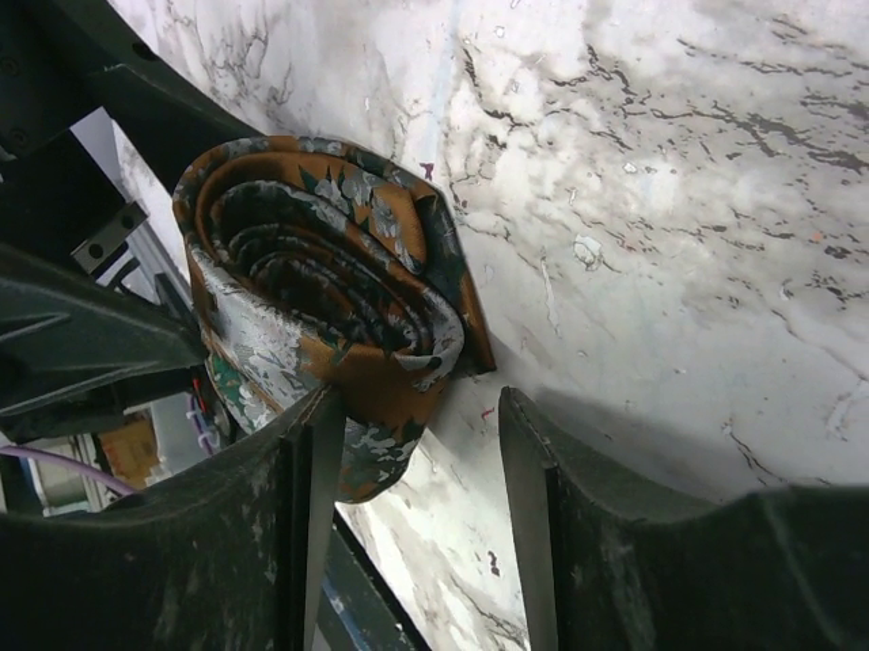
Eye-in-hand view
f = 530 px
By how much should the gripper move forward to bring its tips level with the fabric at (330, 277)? Still 4.6 cm.
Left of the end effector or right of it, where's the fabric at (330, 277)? My answer: left.
